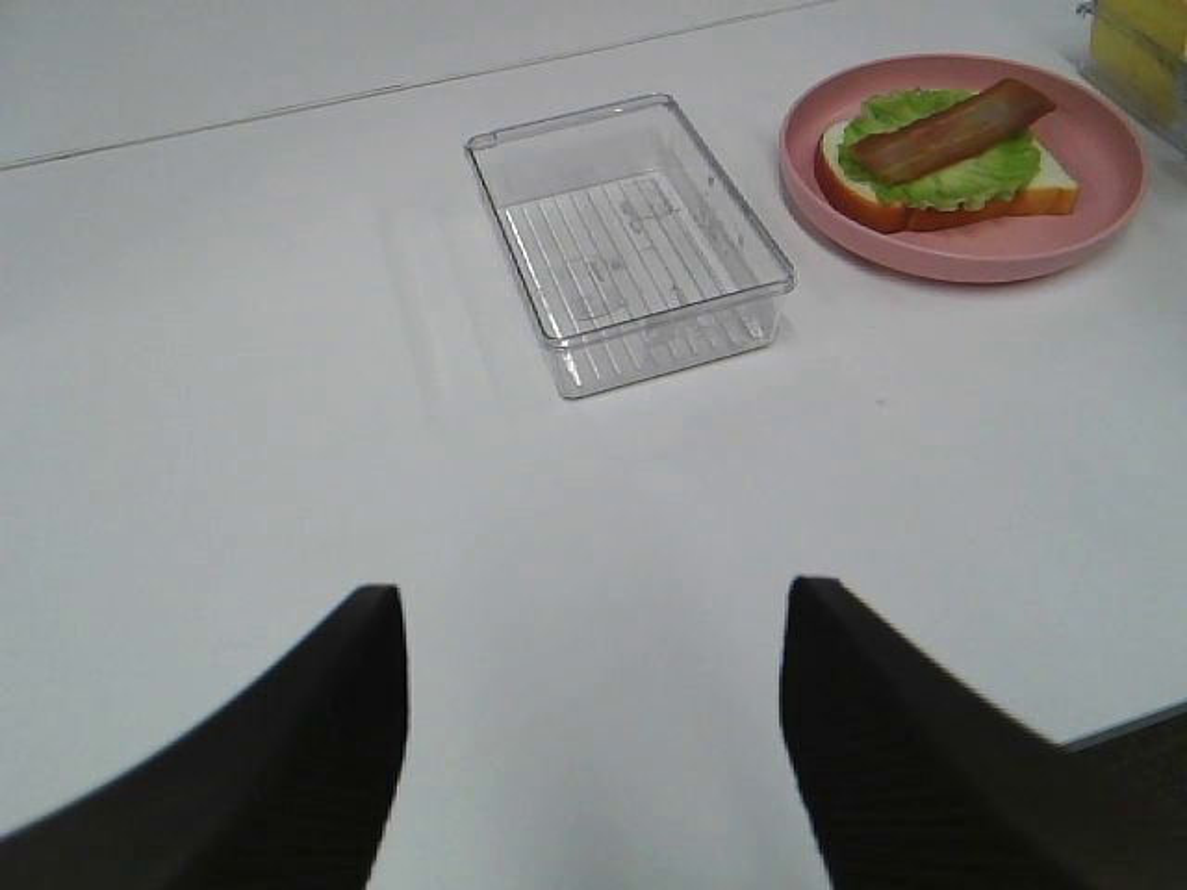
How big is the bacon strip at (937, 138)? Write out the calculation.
Actual size ≈ 12.2 cm
Opposite edges: (867, 168), (1042, 95)
Size in the image = sqrt((1042 - 867)^2 + (168 - 95)^2) = 190 px
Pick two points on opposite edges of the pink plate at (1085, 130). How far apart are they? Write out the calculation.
Actual size ≈ 20.6 cm
Opposite edges: (781, 167), (1145, 167)
Size in the image = 1145 - 781 = 364 px
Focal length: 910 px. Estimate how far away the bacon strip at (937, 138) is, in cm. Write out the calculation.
Distance = focal length * actual size / size in the image = 910 * 12.2 / 190 = 58.4 cm
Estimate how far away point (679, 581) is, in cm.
40.2
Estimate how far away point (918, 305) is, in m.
0.509
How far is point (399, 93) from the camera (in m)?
0.685
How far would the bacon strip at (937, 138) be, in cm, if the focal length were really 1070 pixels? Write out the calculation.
Distance = focal length * actual size / size in the image = 1070 * 12.2 / 190 = 68.7 cm
